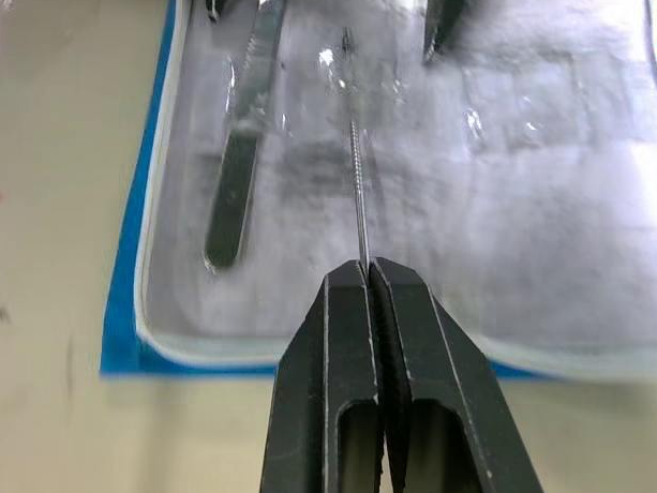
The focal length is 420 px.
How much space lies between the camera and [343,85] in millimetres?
133

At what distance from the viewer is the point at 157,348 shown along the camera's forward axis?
0.105m

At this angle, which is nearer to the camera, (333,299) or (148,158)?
(333,299)

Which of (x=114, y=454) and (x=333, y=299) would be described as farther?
(x=114, y=454)

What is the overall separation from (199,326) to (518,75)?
12.9cm

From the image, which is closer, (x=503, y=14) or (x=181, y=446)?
(x=181, y=446)

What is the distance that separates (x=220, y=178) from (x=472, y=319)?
8.0 cm

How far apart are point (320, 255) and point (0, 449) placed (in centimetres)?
8.7

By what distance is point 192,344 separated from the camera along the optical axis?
10.6cm

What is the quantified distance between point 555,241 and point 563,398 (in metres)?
0.044

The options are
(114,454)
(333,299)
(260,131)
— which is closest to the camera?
(333,299)

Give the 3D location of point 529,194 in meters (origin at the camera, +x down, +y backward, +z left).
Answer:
(-0.016, -0.127, -0.061)

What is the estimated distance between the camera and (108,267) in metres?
0.110

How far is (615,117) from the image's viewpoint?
142 mm

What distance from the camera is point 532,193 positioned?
0.418ft

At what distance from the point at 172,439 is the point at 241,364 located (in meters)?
0.024

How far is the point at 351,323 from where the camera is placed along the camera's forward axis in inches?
2.72

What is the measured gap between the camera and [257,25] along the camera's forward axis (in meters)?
0.138

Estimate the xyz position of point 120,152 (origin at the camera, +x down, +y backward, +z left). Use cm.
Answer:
(-2.7, -11.9, 5.9)

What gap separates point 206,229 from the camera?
0.377 feet

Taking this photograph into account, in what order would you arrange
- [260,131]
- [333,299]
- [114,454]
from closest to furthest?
1. [333,299]
2. [114,454]
3. [260,131]

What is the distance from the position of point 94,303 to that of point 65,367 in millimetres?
16

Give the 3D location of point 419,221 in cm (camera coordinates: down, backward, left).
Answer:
(-0.7, -11.9, -2.6)
